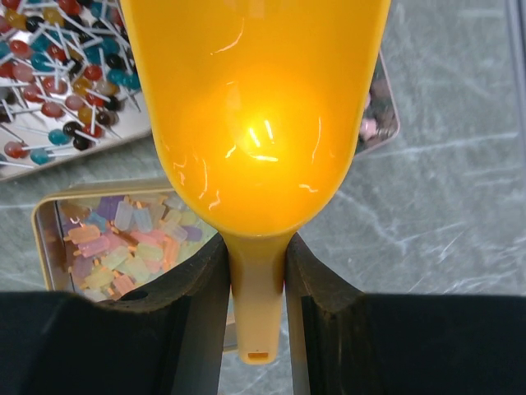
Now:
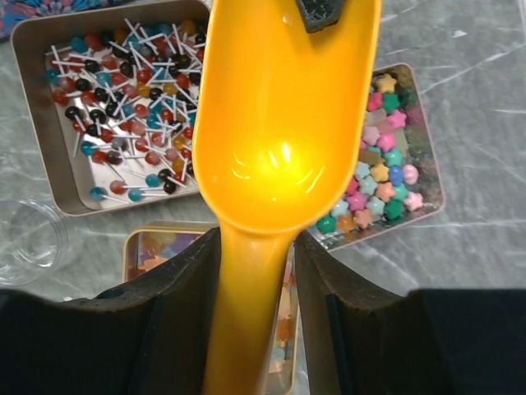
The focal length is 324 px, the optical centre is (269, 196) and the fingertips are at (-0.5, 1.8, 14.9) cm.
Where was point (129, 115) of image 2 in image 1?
[4, 56]
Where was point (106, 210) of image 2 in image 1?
[8, 177]
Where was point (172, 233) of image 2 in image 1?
[96, 197]
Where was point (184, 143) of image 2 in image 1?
[88, 87]
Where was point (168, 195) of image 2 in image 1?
[80, 152]
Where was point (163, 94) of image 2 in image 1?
[43, 23]
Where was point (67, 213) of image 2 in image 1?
out of view
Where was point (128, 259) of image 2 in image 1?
[44, 231]
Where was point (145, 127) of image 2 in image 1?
[32, 70]
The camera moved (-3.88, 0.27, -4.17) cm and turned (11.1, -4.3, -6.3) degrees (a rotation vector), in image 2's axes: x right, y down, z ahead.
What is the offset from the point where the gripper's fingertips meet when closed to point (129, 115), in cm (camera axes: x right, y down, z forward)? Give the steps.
Match in image 1: (4, 56)
Lens distortion: small
Corrected for the turn = (4, 56) rotated by (-11.1, 4.3, 6.3) degrees = (69, 107)
Shift in x = 69 - 129 = -60 px
Pixels from centre = 69 - 269 = -200 px
Depth = (focal length × move right - pixels from centre × move ahead) / shift = (324 × (-3.88) - (-200) × (-4.17)) / (-60) = (-1257.12 - 834) / (-60) = -2091.12 / (-60) = 34.9 cm
Right of the camera = (x - centre x) × depth / focal length = (129 - 269) × 34.9 / 324 = -15.1 cm
Down from the camera = (y - centre y) × depth / focal length = (115 - 196) × 34.9 / 324 = -8.7 cm
From the fingertips = (right, down, depth) - fingertips = (-15.1, -8.7, 34.9) - (-0.5, 1.8, 14.9) = (-14.6, -10.5, 20.0) cm
Is that point where the fingertips would close? no
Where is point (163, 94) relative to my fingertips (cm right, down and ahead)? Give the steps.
Match in image 1: (43, 23)
Lens distortion: small
Corrected for the turn = (43, 23) rotated by (-11.1, 4.3, 6.3) degrees = (108, 83)
Shift in x = 108 - 163 = -55 px
Pixels from centre = 108 - 269 = -161 px
Depth = (focal length × move right - pixels from centre × move ahead) / shift = (324 × (-3.88) - (-161) × (-4.17)) / (-55) = (-1257.12 - 671.37) / (-55) = -1928.49 / (-55) = 35.1 cm
Right of the camera = (x - centre x) × depth / focal length = (163 - 269) × 35.1 / 324 = -11.5 cm
Down from the camera = (y - centre y) × depth / focal length = (94 - 196) × 35.1 / 324 = -11.1 cm
From the fingertips = (right, down, depth) - fingertips = (-11.5, -11.1, 35.1) - (-0.5, 1.8, 14.9) = (-11.0, -12.9, 20.2) cm
Is that point where the fingertips would close? no
